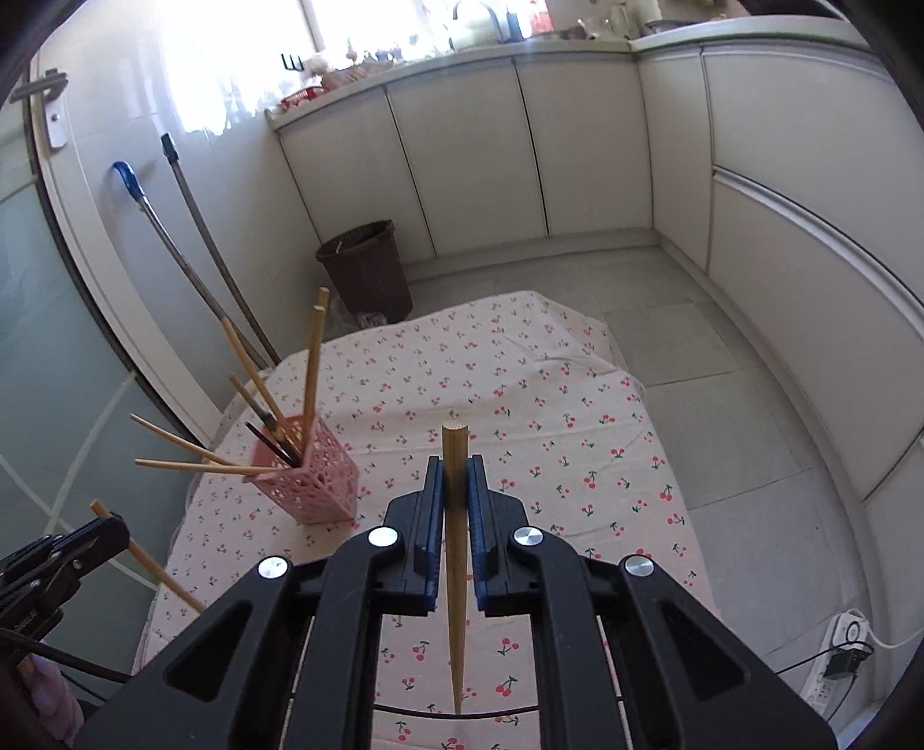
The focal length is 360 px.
[request] Judging by depth from the camera, is the long bamboo chopstick at 159,431 farther or closer than the cherry-print cloth at 559,426?
[reply] Closer
[request] Picture-wise, is the cherry-print cloth at 559,426 up or down from the dark waste bin at 361,259?
[reply] Down
[request] In the image, does the dark waste bin at 361,259 appear up or down from the basket at 319,490?
[reply] Up
